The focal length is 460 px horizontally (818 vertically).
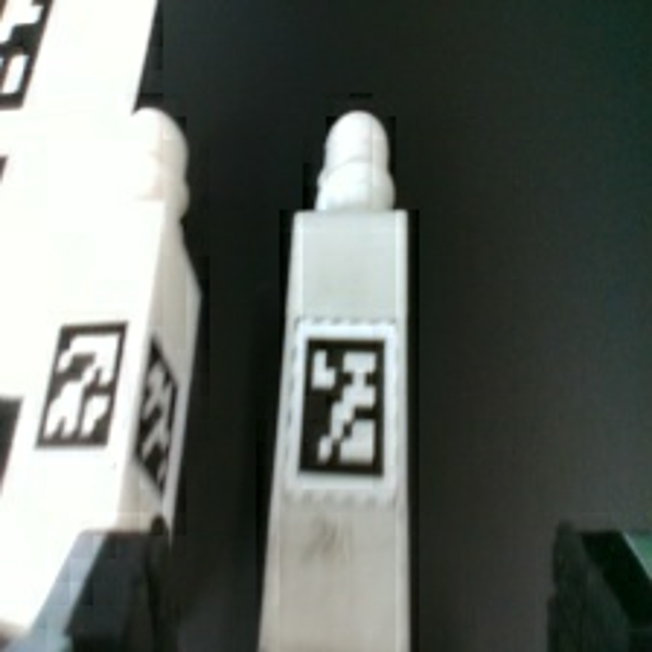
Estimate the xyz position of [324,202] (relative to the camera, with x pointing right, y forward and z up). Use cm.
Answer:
(-0.2, 13.2, 1.9)

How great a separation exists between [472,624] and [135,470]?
0.089m

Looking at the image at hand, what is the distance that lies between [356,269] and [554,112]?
9.7cm

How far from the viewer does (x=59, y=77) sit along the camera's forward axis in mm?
195

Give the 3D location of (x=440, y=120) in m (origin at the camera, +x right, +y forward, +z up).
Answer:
(0.041, 0.171, 0.042)

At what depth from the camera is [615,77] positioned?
169 millimetres

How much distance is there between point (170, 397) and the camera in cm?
13.3

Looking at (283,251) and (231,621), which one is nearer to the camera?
(231,621)

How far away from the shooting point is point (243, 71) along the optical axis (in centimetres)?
18.7

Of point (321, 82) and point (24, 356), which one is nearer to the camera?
point (24, 356)

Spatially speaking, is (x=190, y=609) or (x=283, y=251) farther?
(x=283, y=251)

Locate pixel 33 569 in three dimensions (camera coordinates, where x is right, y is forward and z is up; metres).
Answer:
(-0.067, 0.103, -0.031)

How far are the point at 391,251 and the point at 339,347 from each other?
0.066 feet

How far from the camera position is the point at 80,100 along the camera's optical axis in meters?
0.190

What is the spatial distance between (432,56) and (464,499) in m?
0.100

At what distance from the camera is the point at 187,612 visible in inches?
5.05

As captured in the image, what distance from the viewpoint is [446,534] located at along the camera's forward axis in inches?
5.05

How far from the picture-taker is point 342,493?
101mm

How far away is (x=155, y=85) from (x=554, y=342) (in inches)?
6.27

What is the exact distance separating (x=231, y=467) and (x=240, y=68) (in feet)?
0.316

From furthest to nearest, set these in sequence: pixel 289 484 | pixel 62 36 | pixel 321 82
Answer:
pixel 62 36 → pixel 321 82 → pixel 289 484

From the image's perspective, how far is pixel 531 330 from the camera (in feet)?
0.472

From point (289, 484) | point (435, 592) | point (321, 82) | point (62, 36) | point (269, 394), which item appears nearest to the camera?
point (289, 484)
